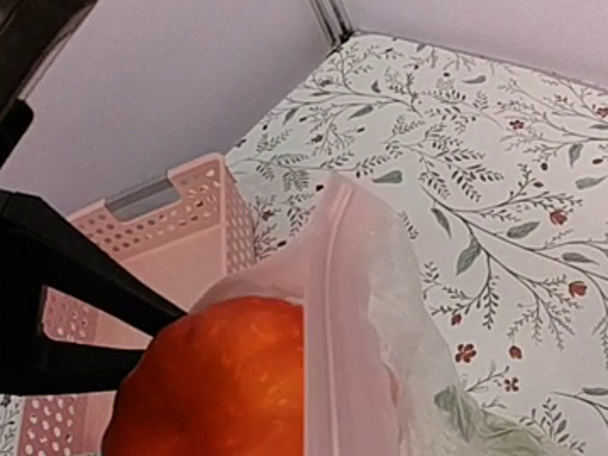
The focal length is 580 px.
From the viewpoint of this photo, point [244, 146] is 695 mm away.
Going straight from point [525, 341] to point [244, 146] covers 414 mm.
As the crow flies, point [151, 46] to point [68, 243] is 552 mm.
